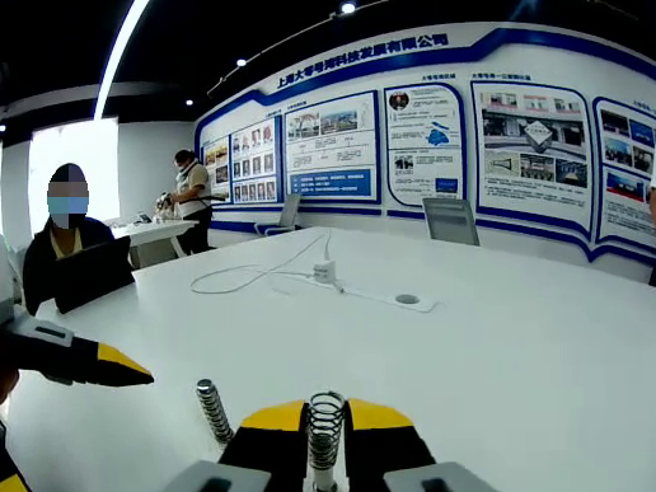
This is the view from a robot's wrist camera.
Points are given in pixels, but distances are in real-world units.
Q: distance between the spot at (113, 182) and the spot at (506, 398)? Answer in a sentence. It's about 487.6 cm.
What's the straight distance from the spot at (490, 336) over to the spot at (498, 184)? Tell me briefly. Estimated: 180.7 cm.
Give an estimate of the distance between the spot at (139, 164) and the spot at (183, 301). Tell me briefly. 451.2 cm
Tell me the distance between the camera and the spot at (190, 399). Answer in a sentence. I'd estimate 19.5 cm.
